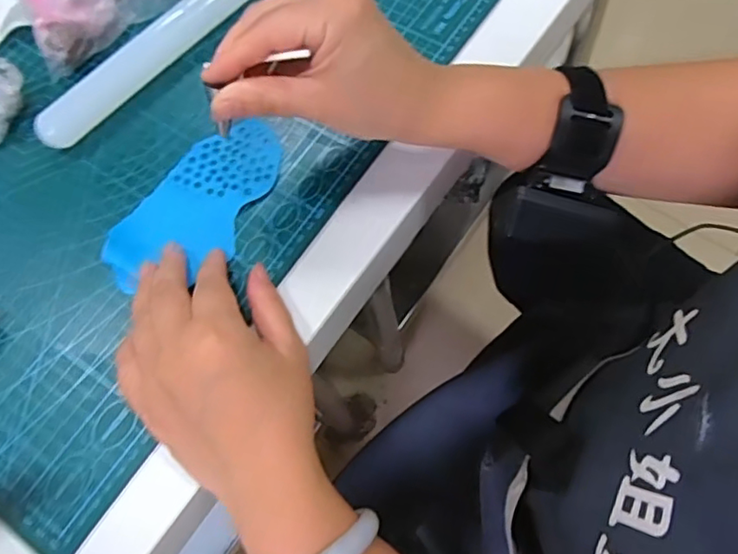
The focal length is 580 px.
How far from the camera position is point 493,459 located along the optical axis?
0.466m

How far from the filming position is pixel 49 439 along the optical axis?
1.048 ft

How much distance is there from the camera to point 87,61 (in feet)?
1.398

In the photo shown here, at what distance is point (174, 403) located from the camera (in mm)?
281

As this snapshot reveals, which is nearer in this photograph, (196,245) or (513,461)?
(196,245)

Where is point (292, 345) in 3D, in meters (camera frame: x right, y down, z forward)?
(-0.039, 0.036, 0.302)

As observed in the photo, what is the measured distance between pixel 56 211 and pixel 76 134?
0.181 ft

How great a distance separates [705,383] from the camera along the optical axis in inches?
9.55

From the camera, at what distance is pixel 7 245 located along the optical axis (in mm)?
372

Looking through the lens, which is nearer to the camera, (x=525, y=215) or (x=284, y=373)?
(x=284, y=373)

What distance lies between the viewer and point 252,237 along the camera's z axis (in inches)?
13.96

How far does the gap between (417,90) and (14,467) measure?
11.51 inches

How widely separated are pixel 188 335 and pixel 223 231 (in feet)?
0.308

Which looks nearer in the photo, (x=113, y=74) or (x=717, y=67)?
(x=717, y=67)

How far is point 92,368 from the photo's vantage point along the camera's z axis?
1.095ft

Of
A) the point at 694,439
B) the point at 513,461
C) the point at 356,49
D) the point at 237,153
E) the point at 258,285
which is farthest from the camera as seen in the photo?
the point at 513,461

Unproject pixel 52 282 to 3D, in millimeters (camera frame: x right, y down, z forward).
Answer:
(-192, 4, 360)

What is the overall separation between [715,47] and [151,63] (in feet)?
5.204

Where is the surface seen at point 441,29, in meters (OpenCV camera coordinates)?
(0.051, -0.171, 0.405)

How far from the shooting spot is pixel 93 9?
0.414 metres

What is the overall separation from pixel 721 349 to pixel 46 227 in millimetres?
385

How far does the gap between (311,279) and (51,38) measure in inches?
9.84

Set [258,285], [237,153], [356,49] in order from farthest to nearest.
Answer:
[237,153] > [258,285] > [356,49]
